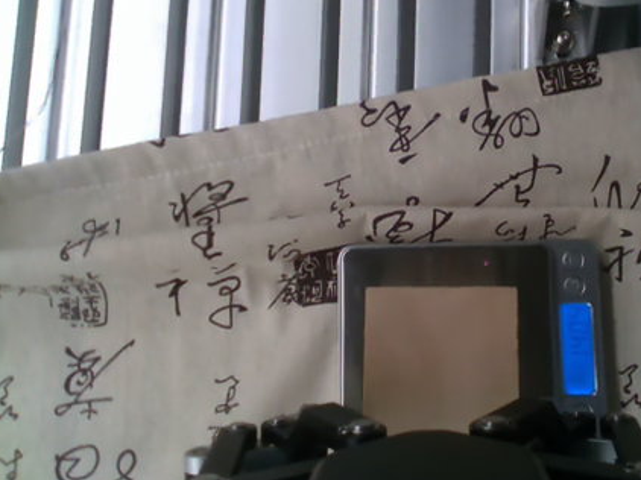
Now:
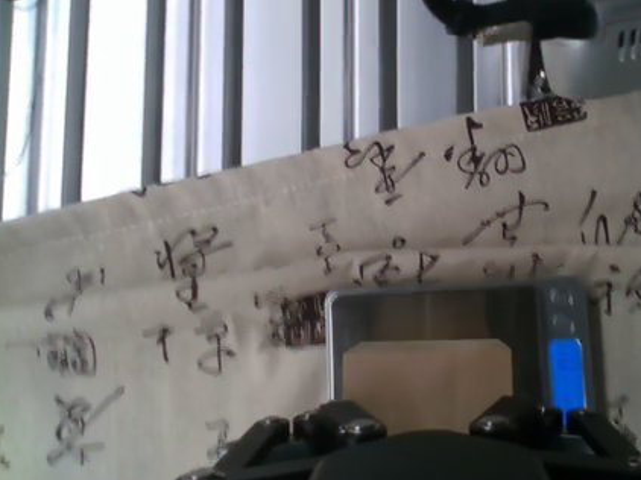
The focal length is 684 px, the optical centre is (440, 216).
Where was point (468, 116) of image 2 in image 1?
[484, 78]
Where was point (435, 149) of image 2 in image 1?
[450, 110]
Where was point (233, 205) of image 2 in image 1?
[249, 159]
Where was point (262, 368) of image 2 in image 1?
[273, 324]
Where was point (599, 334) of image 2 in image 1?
[610, 301]
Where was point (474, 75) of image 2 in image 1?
[491, 38]
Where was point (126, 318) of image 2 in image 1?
[140, 266]
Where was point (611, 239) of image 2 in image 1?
[623, 204]
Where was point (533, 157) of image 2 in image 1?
[548, 121]
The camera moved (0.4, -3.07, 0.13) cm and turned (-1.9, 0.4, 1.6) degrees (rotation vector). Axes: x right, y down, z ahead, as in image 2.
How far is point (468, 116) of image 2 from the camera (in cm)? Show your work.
Match in image 1: (484, 78)
Lens distortion: small
Corrected for the turn = (484, 78) rotated by (1.9, -0.4, -1.6) degrees = (475, 53)
Disparity in y = 53 − 116 = -63 px
Pixels from centre = 53 − 216 = -163 px
Depth = (focal length × move down − pixels from centre × move ahead) ÷ disparity = (684 × (-3.07) − (-163) × 0.13) ÷ (-63) = (-2099.88 − (-21.19)) ÷ (-63) = -2078.69 ÷ (-63) = 33.0 cm
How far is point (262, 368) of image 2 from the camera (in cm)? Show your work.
Match in image 1: (273, 324)
Lens distortion: small
Corrected for the turn = (273, 324) rotated by (1.9, -0.4, -1.6) degrees = (272, 306)
Disparity in y = 306 − 368 = -62 px
Pixels from centre = 306 − 216 = 90 px
Depth = (focal length × move down − pixels from centre × move ahead) ÷ disparity = (684 × (-3.07) − 90 × 0.13) ÷ (-62) = (-2099.88 − 11.7) ÷ (-62) = -2111.58 ÷ (-62) = 34.1 cm
